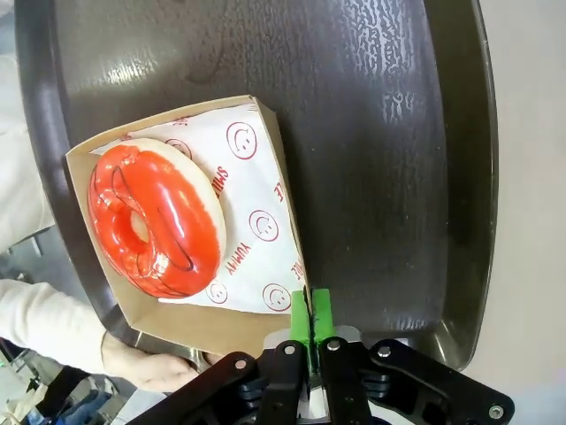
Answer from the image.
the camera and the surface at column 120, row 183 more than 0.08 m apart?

yes

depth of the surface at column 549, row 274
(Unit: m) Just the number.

0.334

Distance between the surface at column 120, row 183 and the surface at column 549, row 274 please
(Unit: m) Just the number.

0.505

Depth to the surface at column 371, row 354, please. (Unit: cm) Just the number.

10.1

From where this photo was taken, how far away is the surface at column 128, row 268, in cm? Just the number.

16.6

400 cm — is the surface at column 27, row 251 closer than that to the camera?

yes

